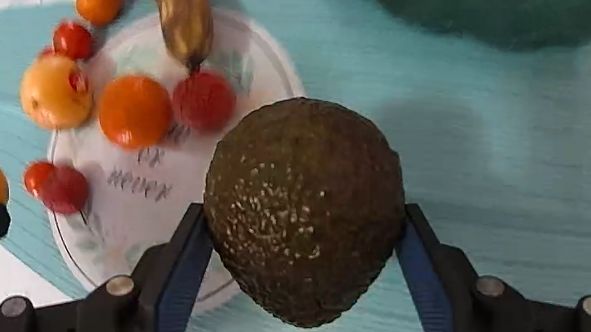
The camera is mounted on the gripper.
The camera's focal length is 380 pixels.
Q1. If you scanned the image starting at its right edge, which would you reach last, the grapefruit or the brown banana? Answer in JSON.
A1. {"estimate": "the grapefruit"}

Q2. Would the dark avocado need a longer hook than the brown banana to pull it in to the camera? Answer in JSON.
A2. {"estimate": "no"}

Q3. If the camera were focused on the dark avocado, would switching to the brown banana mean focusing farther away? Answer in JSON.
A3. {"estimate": "yes"}

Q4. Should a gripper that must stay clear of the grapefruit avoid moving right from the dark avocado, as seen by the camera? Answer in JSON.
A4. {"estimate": "no"}

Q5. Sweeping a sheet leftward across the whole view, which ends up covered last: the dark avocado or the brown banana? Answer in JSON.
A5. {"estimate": "the brown banana"}

